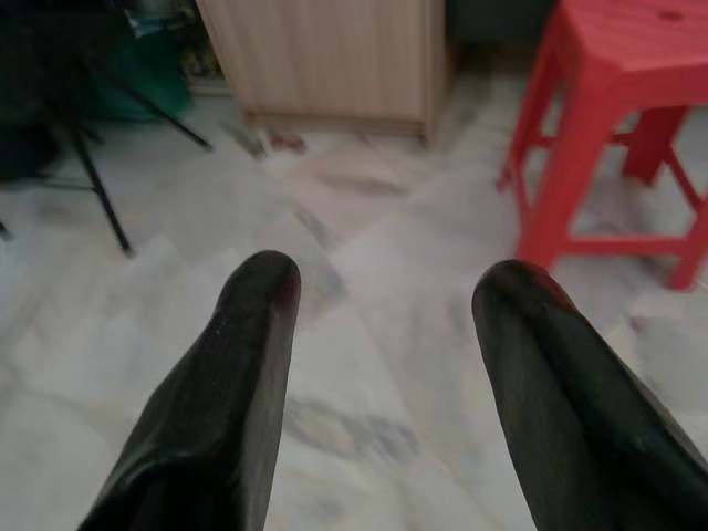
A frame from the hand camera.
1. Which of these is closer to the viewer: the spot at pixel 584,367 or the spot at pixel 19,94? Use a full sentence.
Comparing the spot at pixel 584,367 with the spot at pixel 19,94, the nearer to the camera is the spot at pixel 584,367.
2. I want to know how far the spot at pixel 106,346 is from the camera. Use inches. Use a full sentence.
By my estimate, the spot at pixel 106,346 is 38.5 in from the camera.
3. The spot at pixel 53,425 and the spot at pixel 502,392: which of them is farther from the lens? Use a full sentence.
Of the spot at pixel 53,425 and the spot at pixel 502,392, the camera is farther from the spot at pixel 53,425.
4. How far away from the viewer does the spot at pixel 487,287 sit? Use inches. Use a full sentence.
The spot at pixel 487,287 has a depth from the camera of 3.8 in.
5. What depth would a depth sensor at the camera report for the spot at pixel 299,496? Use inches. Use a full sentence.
Measured from the camera, the spot at pixel 299,496 is 29.1 in away.
